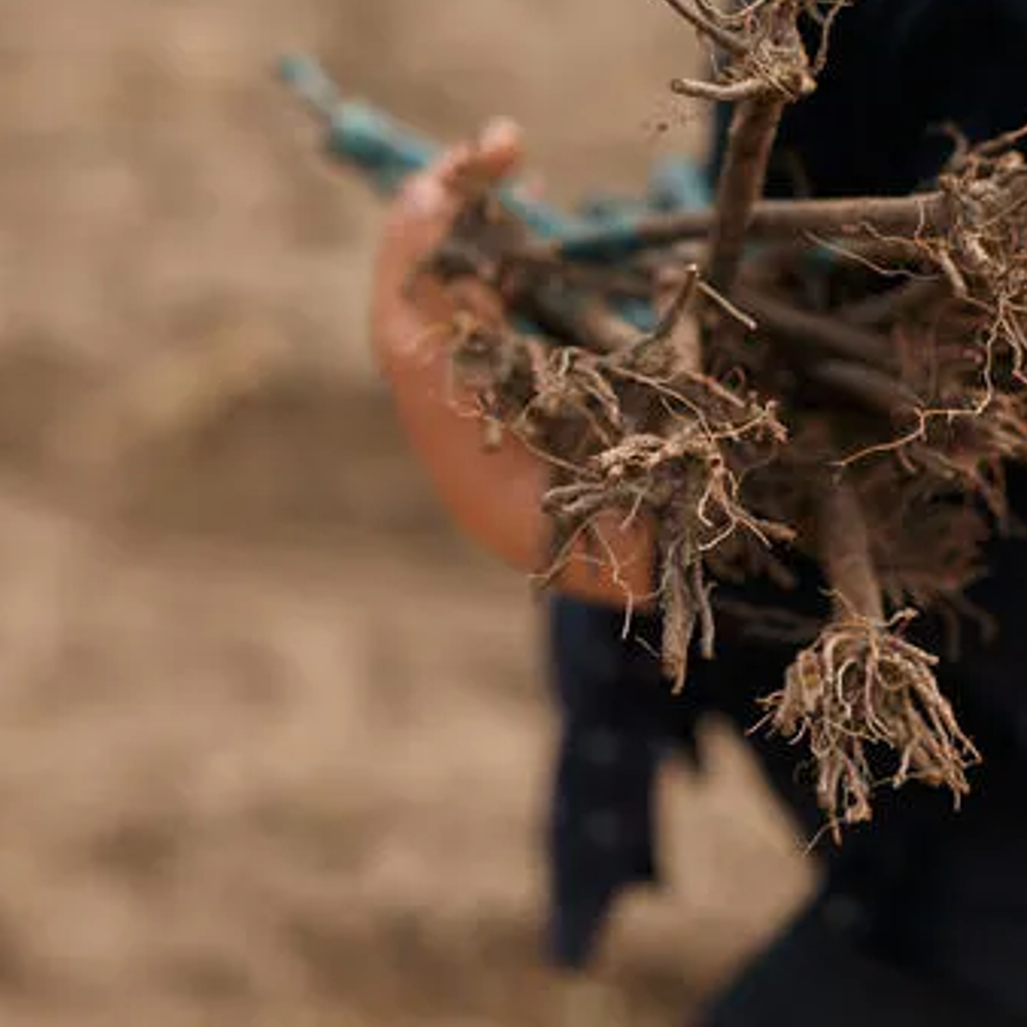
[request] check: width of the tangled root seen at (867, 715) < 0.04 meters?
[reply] No.
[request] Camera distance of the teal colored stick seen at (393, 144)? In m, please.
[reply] 1.7 meters.
